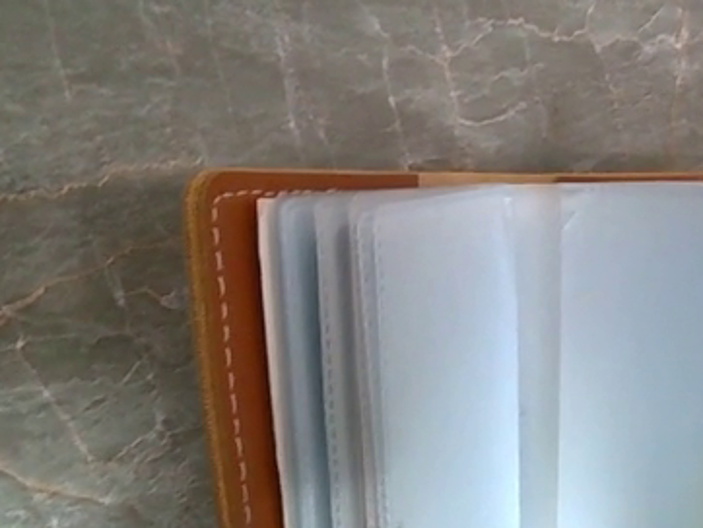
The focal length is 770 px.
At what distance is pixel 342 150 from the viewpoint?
148 mm

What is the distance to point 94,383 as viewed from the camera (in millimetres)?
130

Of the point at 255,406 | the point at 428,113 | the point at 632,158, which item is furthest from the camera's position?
the point at 632,158

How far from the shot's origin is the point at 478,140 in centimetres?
16.2

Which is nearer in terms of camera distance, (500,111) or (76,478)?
(76,478)

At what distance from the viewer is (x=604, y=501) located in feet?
0.46

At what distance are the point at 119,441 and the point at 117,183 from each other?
4.3 centimetres

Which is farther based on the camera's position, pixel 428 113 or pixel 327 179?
pixel 428 113

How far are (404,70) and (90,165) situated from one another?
6.2 centimetres

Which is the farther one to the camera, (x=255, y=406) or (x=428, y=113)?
(x=428, y=113)

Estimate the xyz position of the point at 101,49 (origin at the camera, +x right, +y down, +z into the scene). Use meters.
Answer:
(-0.039, -0.034, 0.127)

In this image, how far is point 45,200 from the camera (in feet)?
0.41

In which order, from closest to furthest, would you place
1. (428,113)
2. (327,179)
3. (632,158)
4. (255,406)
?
(255,406)
(327,179)
(428,113)
(632,158)

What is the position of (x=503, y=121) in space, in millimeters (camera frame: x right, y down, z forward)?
(33, -31, 165)

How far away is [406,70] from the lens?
153 millimetres

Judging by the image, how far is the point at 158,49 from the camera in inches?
5.17

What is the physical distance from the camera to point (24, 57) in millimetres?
122

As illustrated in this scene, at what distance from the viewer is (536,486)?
5.70 inches

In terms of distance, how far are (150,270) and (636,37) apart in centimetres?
12.6

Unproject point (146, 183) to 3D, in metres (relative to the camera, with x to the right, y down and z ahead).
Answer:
(-0.034, -0.013, 0.132)

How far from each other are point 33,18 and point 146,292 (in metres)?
0.04

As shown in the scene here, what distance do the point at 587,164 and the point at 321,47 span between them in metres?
0.07

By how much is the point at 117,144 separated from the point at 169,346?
0.114ft
